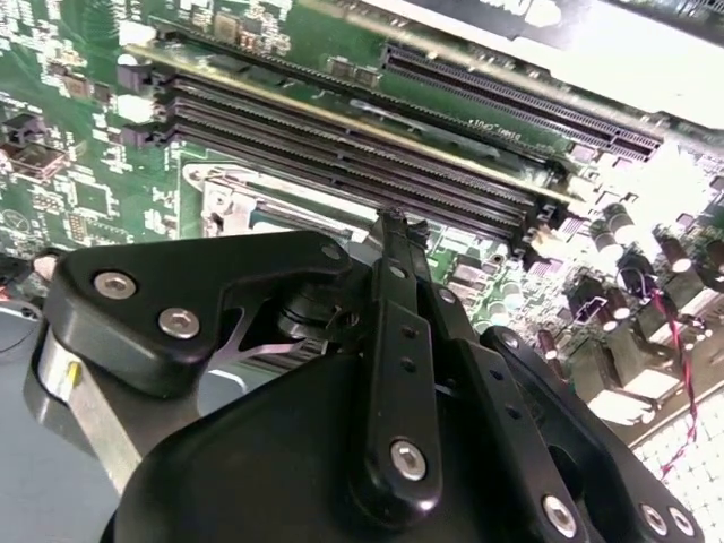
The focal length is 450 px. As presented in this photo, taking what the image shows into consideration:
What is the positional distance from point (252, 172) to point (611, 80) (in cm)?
12.9

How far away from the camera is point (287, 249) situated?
0.352ft

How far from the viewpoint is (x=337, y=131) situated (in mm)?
153

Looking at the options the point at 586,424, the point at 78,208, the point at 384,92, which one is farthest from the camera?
the point at 78,208

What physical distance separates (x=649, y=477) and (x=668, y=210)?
11.0 centimetres

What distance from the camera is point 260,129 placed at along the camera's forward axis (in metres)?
0.158

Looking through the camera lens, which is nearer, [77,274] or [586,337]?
[77,274]

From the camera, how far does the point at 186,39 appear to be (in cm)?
13.6

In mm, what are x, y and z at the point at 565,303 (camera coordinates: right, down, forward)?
(89, 15, 194)

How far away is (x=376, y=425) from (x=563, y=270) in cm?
14.5

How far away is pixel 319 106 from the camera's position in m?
0.121

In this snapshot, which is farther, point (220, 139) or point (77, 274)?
point (220, 139)

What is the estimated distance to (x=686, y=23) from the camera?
0.222 feet

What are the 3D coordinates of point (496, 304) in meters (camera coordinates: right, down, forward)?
(0.060, 0.016, 0.197)

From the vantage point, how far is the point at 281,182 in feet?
0.566

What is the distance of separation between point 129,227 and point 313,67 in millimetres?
115

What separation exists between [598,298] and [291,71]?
5.55 inches

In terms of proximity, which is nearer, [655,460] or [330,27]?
[330,27]

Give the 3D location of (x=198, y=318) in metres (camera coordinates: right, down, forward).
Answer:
(-0.027, 0.008, 0.074)

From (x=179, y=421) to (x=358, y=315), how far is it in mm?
50

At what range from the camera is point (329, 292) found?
0.112 m

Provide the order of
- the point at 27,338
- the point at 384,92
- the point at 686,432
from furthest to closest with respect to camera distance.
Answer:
1. the point at 27,338
2. the point at 686,432
3. the point at 384,92

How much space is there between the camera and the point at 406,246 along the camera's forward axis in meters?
0.141
